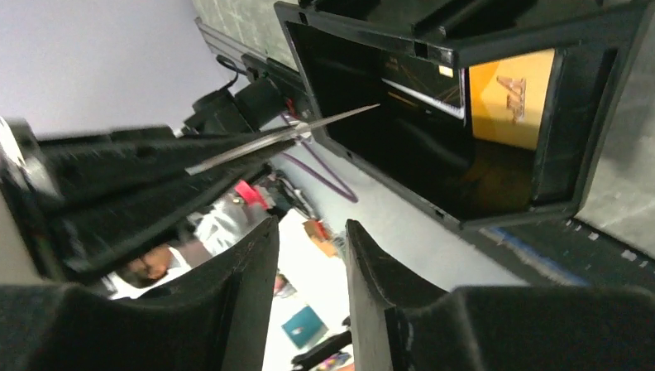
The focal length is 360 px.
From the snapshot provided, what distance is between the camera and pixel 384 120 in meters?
0.30

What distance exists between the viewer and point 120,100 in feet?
2.25

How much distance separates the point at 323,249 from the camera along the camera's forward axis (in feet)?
9.85

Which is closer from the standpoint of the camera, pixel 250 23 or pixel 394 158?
pixel 394 158

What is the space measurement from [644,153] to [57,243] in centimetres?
27.9

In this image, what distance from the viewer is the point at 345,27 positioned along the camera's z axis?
178 millimetres

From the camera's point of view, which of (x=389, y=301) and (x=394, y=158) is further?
(x=394, y=158)

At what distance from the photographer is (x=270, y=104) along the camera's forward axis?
0.52 m

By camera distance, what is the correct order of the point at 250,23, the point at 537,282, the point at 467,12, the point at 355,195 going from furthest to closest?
the point at 355,195 > the point at 250,23 > the point at 537,282 > the point at 467,12

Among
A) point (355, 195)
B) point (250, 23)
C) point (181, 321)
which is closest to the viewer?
point (181, 321)

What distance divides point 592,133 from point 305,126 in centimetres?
13.6

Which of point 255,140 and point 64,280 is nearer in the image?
point 64,280

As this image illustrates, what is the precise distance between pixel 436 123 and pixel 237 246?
20.7cm

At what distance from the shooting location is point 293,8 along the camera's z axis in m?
0.21

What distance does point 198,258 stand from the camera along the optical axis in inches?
39.89

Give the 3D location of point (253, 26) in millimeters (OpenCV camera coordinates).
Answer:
(-103, -220, 492)

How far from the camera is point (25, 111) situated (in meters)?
0.60

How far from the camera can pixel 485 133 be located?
0.24 meters

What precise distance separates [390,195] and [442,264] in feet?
0.39

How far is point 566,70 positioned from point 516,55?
0.085 feet

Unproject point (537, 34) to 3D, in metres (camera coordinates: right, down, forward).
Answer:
(0.075, -0.054, 0.126)

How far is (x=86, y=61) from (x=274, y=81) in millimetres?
368

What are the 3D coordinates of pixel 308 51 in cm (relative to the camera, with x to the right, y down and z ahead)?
(-1.3, -9.2, 24.5)
